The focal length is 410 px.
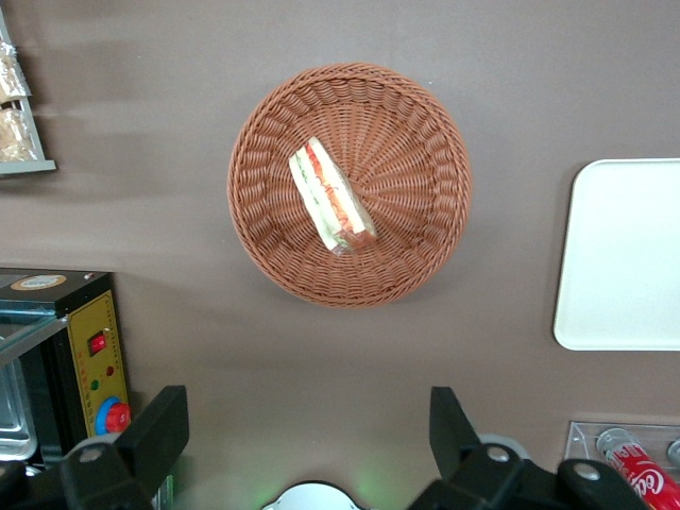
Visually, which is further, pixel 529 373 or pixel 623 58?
pixel 529 373

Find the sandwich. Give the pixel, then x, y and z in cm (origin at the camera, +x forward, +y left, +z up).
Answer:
(332,202), at (45.1, 1.2, 6.4)

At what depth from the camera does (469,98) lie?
507mm

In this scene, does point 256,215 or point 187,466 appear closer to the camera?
point 256,215

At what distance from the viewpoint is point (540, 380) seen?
24.10 inches

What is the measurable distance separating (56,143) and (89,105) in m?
0.073

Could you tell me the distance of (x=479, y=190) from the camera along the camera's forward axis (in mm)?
539

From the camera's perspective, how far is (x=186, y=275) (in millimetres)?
597

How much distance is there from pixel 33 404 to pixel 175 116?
40.2 cm

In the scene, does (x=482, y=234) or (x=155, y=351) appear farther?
(x=155, y=351)

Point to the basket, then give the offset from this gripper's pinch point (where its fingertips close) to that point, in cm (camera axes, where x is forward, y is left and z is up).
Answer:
[419, 171], offset (35.6, -10.8, 16.5)

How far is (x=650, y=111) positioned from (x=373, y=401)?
53.6cm

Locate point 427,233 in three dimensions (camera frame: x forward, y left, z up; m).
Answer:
(0.532, -0.109, 0.035)

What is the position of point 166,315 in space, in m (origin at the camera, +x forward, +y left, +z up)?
(0.618, 0.266, -0.082)

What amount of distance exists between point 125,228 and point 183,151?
143 mm

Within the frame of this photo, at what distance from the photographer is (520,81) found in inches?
19.63

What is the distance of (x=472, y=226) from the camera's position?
0.552m

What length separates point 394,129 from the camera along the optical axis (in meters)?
0.507

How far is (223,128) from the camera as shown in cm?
53.4
